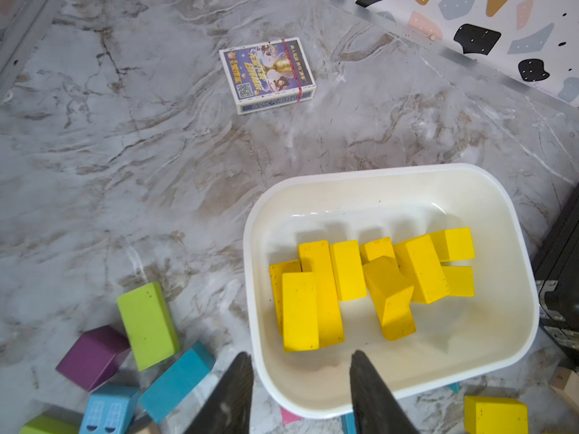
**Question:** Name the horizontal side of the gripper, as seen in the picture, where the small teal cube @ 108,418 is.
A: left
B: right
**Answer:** A

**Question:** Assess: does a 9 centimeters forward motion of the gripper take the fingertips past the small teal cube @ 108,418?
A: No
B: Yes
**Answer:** B

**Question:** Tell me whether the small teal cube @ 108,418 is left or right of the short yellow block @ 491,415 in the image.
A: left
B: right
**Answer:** A

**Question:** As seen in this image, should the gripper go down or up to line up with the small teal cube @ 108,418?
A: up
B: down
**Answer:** B

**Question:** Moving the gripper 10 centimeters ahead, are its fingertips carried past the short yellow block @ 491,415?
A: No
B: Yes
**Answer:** B

